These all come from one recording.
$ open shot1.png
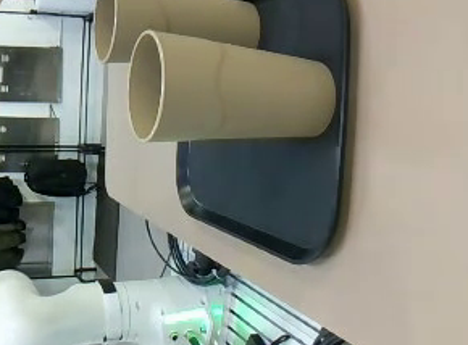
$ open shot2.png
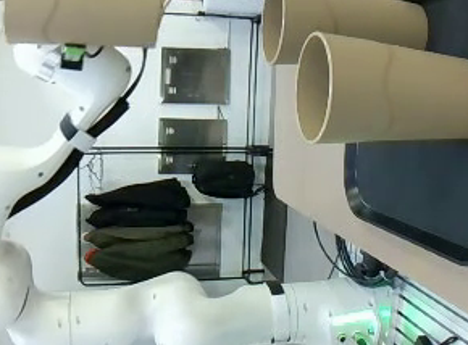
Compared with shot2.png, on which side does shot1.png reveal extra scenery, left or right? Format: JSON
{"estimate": "right"}
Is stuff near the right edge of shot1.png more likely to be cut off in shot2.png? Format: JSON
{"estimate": "yes"}
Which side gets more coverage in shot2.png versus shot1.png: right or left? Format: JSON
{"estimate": "left"}
